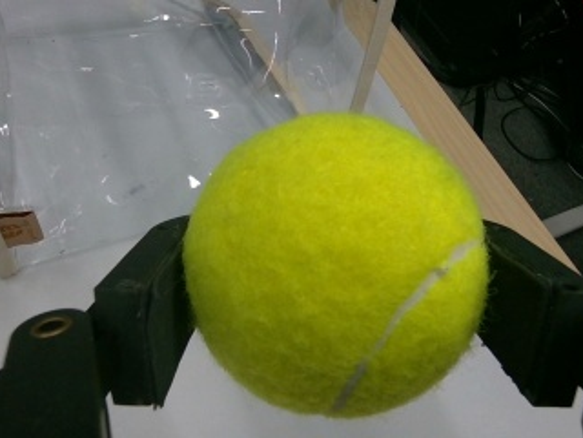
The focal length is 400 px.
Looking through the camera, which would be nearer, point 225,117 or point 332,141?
point 332,141

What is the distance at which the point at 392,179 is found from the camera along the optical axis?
2.81 inches

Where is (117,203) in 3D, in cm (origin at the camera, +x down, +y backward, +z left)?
(-1.1, -27.6, 12.1)

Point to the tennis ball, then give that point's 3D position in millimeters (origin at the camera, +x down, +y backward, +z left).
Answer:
(337, 265), at (8, -66, -8)

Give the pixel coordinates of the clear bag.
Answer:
(92, 117)

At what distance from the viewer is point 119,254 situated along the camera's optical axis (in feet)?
0.847

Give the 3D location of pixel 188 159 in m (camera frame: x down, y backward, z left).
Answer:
(-0.046, -0.309, 0.080)

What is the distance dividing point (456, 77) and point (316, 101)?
139.3 centimetres

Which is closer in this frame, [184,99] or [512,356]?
[512,356]

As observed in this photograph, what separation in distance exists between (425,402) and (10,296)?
26.8 centimetres

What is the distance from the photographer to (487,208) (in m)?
0.390

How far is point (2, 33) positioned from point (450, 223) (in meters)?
0.391

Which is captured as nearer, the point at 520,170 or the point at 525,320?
the point at 525,320

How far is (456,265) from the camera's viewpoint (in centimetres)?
6.9

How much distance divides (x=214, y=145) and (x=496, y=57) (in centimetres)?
153.6

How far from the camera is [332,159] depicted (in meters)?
0.073

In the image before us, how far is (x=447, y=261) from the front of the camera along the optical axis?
68 millimetres

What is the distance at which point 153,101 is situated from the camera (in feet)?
1.078

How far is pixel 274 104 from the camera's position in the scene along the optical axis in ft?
1.182
